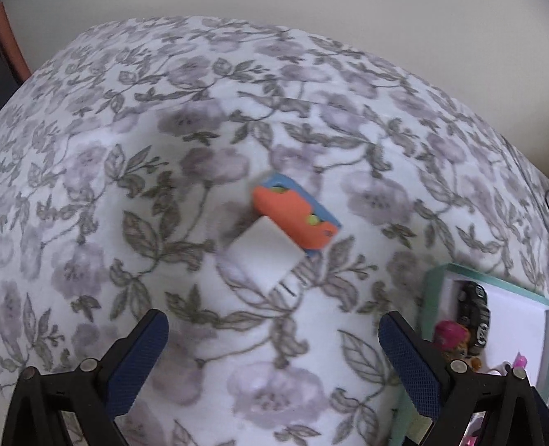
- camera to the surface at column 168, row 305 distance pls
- About 0.179 meters from the camera.
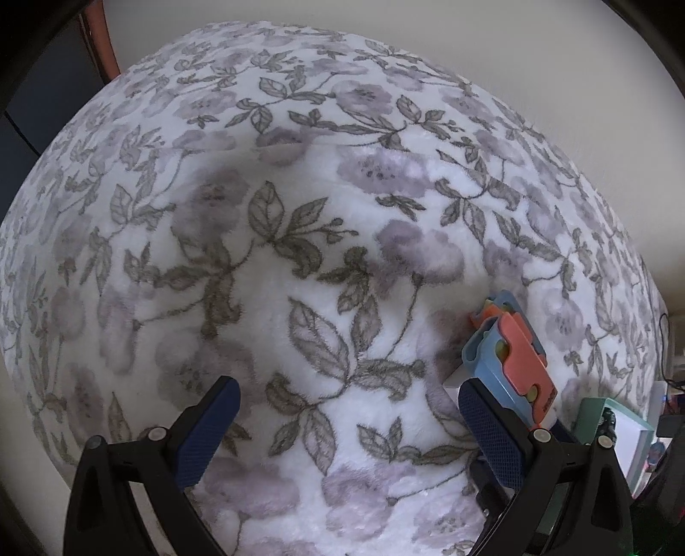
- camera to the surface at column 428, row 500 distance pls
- About 0.137 meters from the camera.
